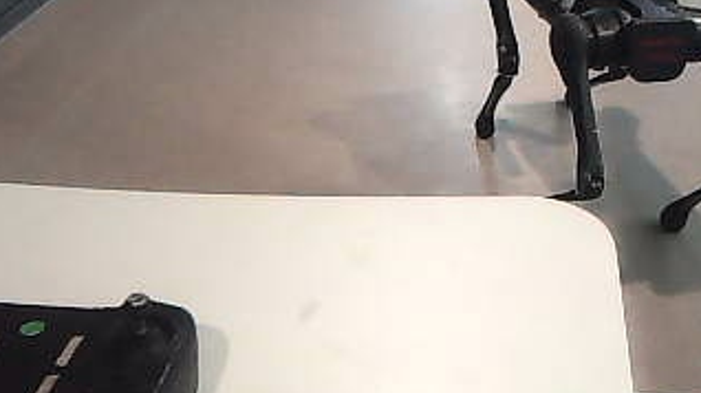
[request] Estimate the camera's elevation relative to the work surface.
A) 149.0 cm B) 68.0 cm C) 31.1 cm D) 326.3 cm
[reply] C) 31.1 cm
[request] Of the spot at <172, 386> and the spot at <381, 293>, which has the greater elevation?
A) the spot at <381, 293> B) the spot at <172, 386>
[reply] B) the spot at <172, 386>
